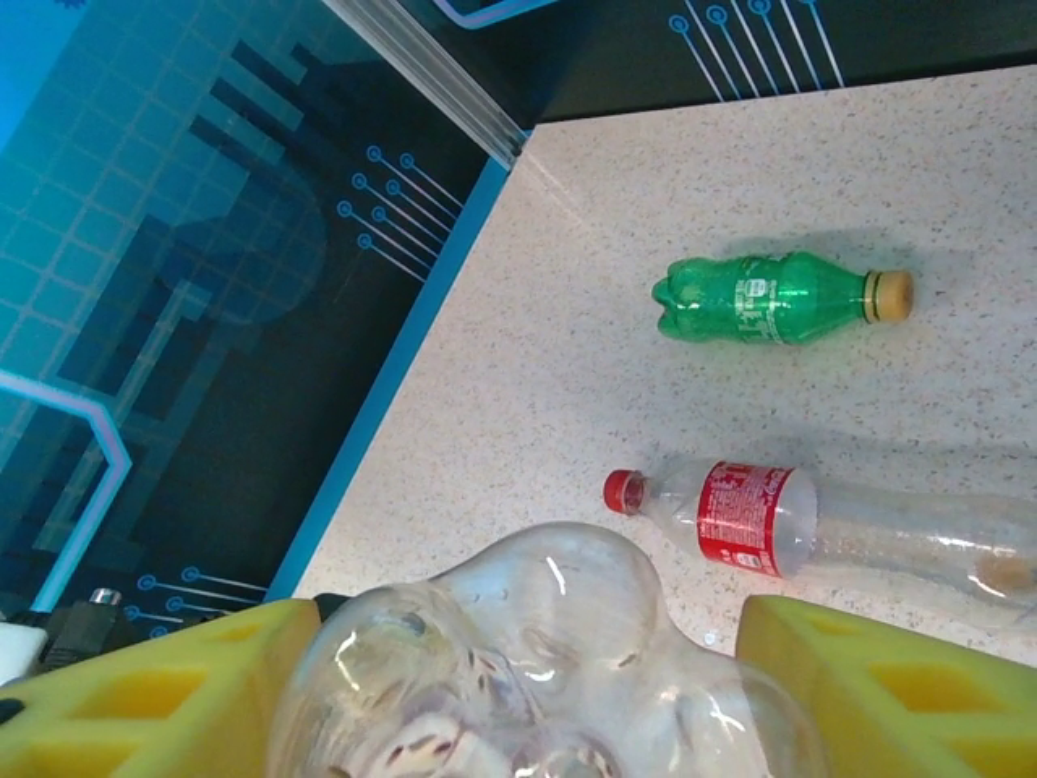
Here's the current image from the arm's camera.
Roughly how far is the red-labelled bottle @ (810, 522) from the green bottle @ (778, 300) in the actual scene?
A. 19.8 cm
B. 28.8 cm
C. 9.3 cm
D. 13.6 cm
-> D
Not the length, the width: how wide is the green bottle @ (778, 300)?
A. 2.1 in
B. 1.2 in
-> A
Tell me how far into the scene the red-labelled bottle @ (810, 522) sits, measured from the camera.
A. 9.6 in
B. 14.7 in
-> B
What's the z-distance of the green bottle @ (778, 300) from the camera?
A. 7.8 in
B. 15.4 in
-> B
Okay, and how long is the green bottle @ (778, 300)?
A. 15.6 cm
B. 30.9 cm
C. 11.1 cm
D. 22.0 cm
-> A
